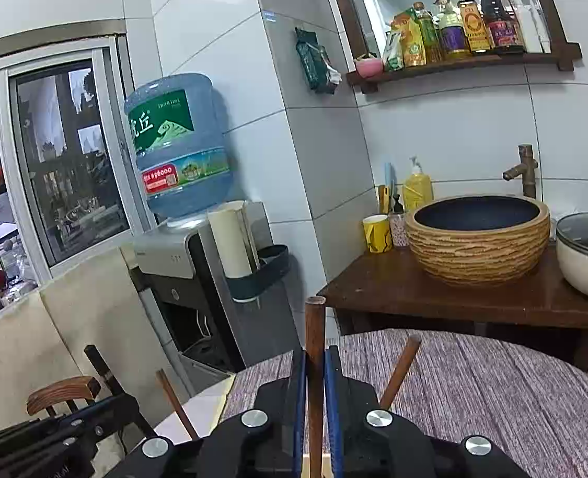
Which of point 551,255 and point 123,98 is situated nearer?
point 551,255

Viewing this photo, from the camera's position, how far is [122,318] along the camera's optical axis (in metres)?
0.889

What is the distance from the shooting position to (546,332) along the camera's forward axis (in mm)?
514

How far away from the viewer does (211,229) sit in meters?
0.753

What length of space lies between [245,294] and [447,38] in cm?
90.2

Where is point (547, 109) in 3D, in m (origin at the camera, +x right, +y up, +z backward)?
(0.728, 0.413, -0.671)

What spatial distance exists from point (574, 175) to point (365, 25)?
2.743 feet

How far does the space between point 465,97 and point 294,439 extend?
1.045 m

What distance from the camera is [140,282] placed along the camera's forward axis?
95.2 cm

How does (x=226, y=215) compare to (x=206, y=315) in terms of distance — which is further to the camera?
(x=206, y=315)

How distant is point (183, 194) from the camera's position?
0.799m

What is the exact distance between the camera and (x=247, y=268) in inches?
29.71

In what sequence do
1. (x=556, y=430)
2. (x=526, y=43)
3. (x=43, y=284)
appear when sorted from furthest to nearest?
(x=43, y=284) → (x=526, y=43) → (x=556, y=430)

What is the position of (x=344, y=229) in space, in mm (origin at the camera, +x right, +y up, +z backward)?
(151, 28, -958)

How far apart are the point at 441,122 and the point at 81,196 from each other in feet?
3.849

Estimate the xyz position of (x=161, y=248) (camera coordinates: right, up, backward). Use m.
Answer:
(-0.346, -0.019, -0.790)

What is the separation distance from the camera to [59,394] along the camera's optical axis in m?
0.596

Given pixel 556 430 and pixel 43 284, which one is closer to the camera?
pixel 556 430

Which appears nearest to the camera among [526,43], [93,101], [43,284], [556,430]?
[556,430]

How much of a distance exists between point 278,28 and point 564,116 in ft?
2.800

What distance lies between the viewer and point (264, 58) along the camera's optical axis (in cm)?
74.5

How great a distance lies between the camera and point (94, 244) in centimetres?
88.9

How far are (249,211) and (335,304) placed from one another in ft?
1.141
